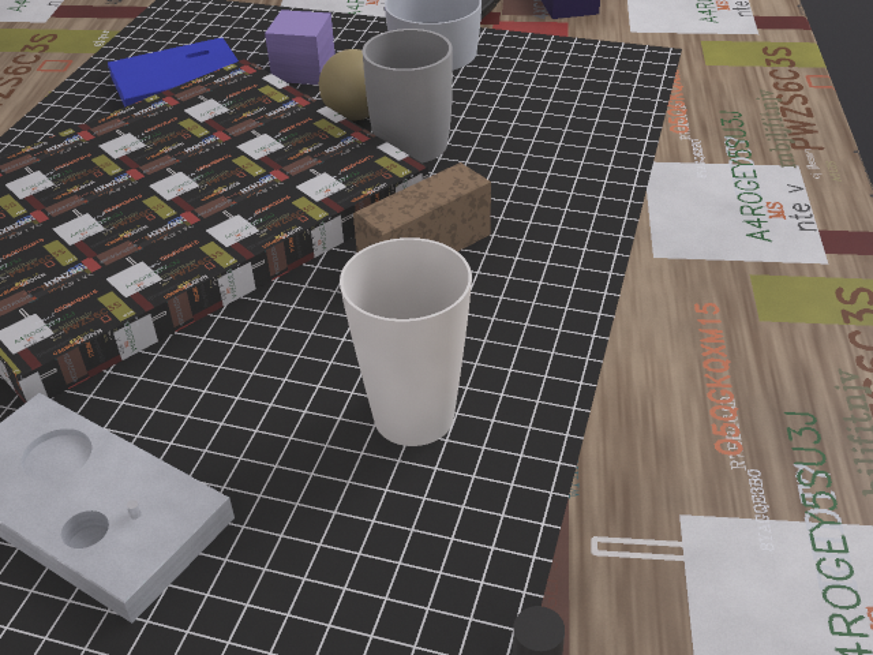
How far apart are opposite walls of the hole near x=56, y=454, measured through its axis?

about 29 millimetres

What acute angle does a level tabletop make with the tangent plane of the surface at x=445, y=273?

about 85 degrees

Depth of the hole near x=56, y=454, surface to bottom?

about 4 millimetres

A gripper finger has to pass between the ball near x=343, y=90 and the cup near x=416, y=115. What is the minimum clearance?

about 5 millimetres

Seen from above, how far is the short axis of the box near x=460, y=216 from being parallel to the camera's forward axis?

about 39 degrees

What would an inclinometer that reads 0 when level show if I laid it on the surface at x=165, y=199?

about 0 degrees

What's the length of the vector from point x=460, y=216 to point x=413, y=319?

about 156 millimetres

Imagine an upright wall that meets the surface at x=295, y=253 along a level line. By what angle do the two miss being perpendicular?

about 90 degrees

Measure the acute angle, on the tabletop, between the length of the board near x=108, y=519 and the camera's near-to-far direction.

about 56 degrees

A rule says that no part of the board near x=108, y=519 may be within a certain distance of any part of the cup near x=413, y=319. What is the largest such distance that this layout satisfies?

about 71 millimetres

